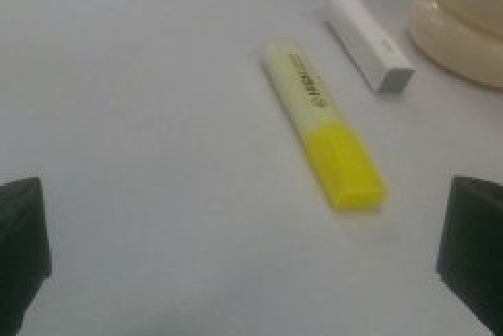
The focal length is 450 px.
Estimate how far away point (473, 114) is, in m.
0.265
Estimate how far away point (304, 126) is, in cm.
21.3
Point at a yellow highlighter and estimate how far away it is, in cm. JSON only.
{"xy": [353, 184], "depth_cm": 18.6}
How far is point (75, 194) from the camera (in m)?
0.174
